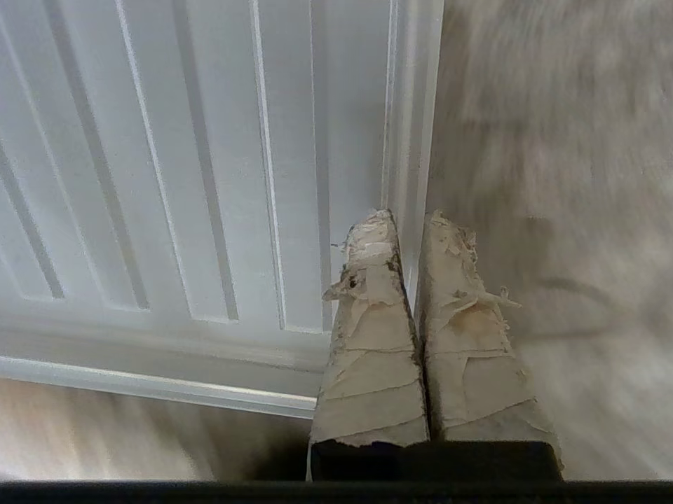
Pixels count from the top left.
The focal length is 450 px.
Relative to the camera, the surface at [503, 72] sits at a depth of 26.5 centimetres.
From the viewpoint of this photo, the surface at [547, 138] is 27.8 centimetres away.
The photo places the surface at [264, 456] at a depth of 57.8 centimetres.
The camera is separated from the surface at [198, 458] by 62.4 centimetres.
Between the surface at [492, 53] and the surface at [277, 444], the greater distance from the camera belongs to the surface at [277, 444].
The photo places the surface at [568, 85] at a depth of 25.8 centimetres.
